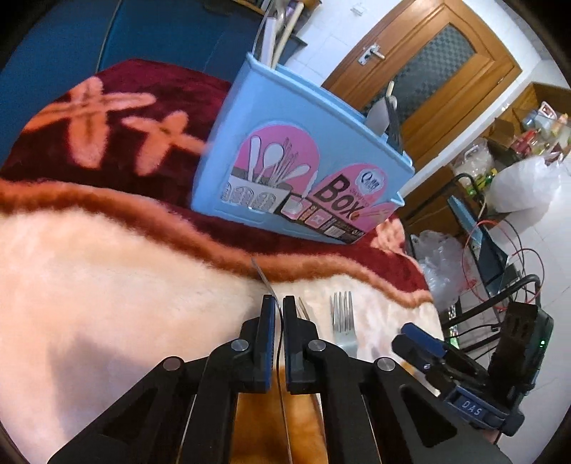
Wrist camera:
### Tell me the depth offset from pixel (201, 298) to pixel (205, 205). Report lengths in inches. Answer in JSON.
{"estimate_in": 1.3}

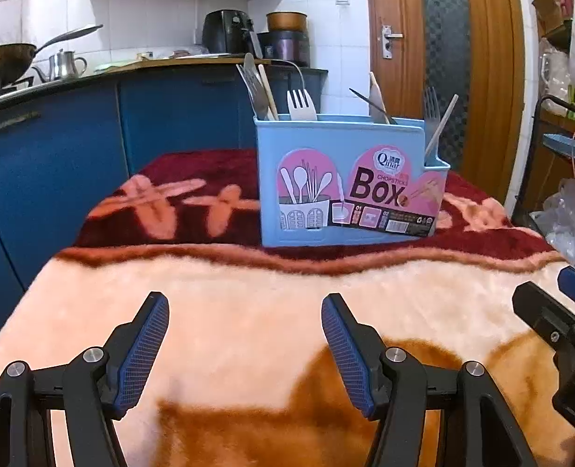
### Tell me the depth offset from pixel (198, 463) to pixel (88, 137). Report lengths in inches. Answer in JSON.
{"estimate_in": 16.7}

